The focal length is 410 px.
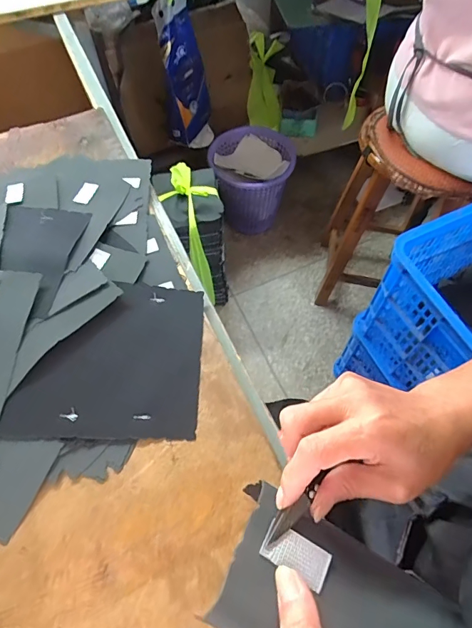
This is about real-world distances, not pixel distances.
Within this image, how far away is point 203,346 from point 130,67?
1348 millimetres

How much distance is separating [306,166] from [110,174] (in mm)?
1069

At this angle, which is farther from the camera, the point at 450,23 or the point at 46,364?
the point at 450,23

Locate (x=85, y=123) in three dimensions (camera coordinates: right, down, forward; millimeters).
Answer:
(-246, -312, 641)

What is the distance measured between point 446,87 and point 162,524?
0.791 metres

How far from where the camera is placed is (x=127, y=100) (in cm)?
144.1

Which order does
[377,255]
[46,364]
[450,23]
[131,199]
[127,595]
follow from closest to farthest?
[127,595]
[46,364]
[131,199]
[450,23]
[377,255]

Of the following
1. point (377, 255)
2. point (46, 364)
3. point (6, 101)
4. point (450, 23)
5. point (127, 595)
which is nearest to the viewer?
point (127, 595)

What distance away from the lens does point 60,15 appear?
0.861 meters

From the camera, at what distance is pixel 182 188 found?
105.0 centimetres

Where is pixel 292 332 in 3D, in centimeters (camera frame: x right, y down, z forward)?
(18.8, 5.7, 135.5)

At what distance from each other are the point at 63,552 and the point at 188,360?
0.193 meters

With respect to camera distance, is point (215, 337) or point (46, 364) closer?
point (46, 364)

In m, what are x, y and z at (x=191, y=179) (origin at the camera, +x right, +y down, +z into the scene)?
(-0.120, -0.363, 1.067)

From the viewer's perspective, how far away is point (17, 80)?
39.67 inches

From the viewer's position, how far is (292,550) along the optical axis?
0.782 feet

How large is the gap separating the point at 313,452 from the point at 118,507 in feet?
0.736

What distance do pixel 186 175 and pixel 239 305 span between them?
47.5 centimetres

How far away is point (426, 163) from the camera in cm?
80.5

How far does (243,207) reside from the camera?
1388 millimetres

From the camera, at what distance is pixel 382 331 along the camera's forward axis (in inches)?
34.04

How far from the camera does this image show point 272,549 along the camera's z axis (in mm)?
237

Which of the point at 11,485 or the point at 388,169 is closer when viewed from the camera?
the point at 11,485
